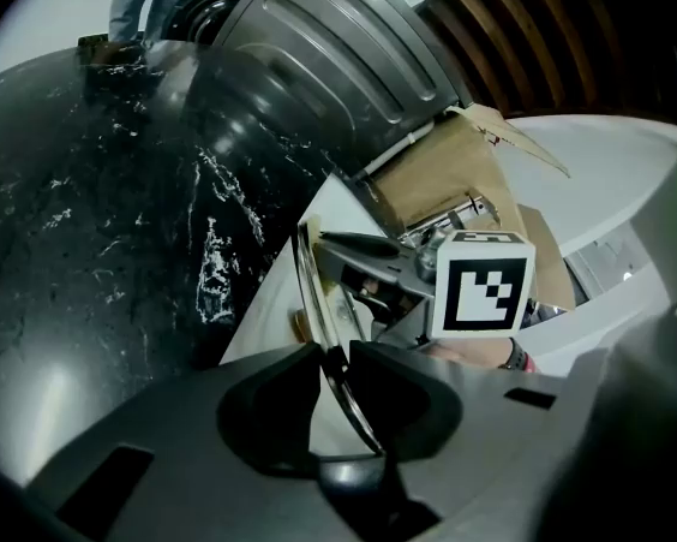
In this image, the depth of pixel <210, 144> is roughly 3 inches.
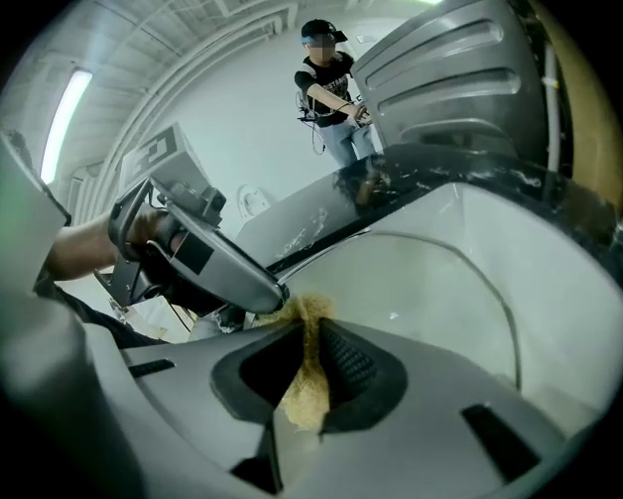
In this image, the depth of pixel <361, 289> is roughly 7 inches.
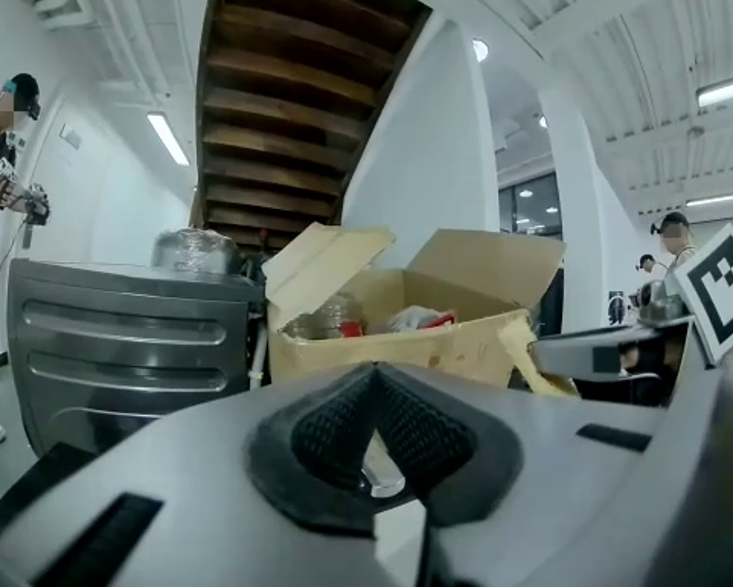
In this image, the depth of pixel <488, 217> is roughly 31 inches.
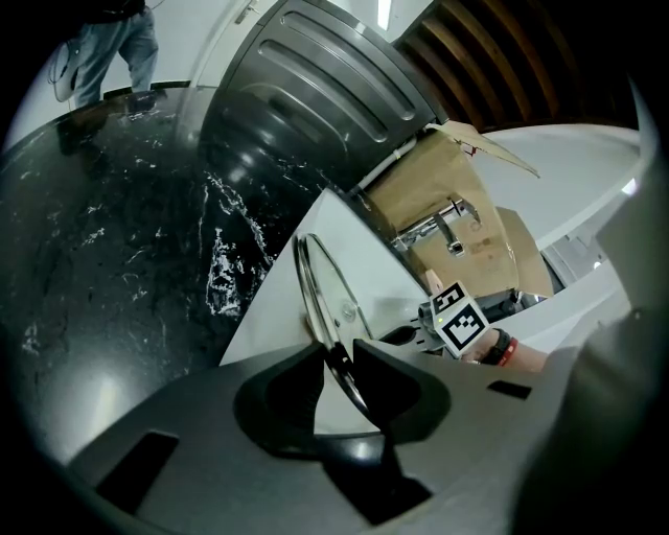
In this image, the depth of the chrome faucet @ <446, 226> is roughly 10 inches.
